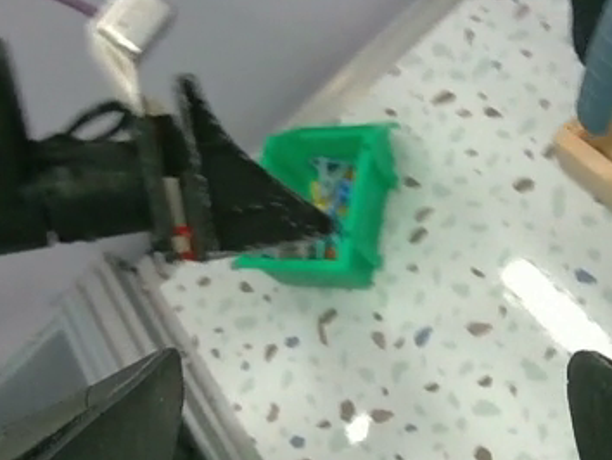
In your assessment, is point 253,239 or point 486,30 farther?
point 486,30

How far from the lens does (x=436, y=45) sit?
2.464ft

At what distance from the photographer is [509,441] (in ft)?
1.786

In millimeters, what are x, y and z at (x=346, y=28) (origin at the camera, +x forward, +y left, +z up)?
(820, -49, 236)

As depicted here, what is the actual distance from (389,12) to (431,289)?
37.5 centimetres

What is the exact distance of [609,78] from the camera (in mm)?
191

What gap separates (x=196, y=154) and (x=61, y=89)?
1.243 feet

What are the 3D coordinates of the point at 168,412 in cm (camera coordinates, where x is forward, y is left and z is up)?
(14.0, 2.8, -3.7)

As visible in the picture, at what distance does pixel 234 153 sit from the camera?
39.0cm

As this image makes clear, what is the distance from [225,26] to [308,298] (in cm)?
29.7

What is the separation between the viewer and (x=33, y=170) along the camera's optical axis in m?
0.383

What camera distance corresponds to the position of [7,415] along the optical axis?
0.829m

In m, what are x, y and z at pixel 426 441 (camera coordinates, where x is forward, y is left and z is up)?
(0.578, -0.105, -0.186)

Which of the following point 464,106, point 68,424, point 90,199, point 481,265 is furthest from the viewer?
point 464,106

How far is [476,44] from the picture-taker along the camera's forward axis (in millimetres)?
727

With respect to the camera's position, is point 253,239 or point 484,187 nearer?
point 253,239

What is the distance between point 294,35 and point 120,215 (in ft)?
1.485

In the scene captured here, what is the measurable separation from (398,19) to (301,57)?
12.3 centimetres

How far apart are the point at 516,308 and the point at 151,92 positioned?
0.434m

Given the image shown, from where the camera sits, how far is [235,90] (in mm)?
795

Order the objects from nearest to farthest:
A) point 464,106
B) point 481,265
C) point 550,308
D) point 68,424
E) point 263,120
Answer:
point 68,424
point 550,308
point 481,265
point 464,106
point 263,120

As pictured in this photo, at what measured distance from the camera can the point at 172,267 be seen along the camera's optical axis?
802 mm

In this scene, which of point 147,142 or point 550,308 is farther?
point 550,308
